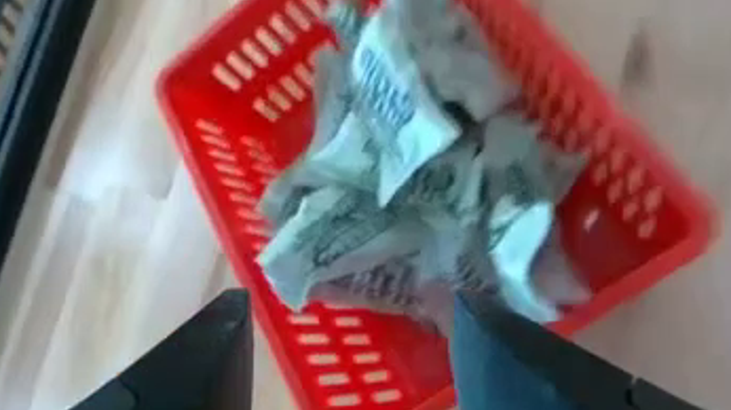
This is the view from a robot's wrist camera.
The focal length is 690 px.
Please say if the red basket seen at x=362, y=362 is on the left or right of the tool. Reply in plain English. In the photo, the red basket seen at x=362, y=362 is found to the right of the gripper.
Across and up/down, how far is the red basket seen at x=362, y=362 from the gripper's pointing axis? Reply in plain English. In gripper coordinates, pointing the fingers straight at the red basket seen at x=362, y=362 calls for a shift of 12 millimetres right and 69 millimetres down.
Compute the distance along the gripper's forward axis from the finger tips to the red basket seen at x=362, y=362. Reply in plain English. The gripper's remaining advance to be level with the red basket seen at x=362, y=362 is 93 millimetres.
